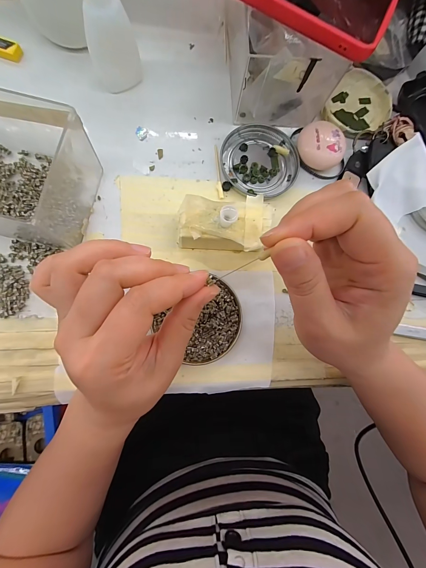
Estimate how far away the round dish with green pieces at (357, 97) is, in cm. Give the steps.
Endpoints: (379, 78), (343, 132)
True span ≈ 7.1 cm
Apparent span = √((379 − 343)² + (132 − 78)²) = 65 px
Focal length ≈ 250 px
Depth = focal length × true span ÷ apparent span = 250 × 7.1 ÷ 65 = 27.3 cm
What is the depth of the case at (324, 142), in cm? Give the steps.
Endpoints: (321, 120), (321, 171)
True span ≈ 5.2 cm
Apparent span = 171 − 120 = 51 px
Depth = focal length × true span ÷ apparent span = 250 × 5.2 ÷ 51 = 25.5 cm
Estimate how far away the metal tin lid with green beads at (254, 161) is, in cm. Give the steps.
Endpoints: (219, 161), (299, 161)
True span ≈ 8.2 cm
Apparent span = 299 − 219 = 80 px
Depth = focal length × true span ÷ apparent span = 250 × 8.2 ÷ 80 = 25.6 cm
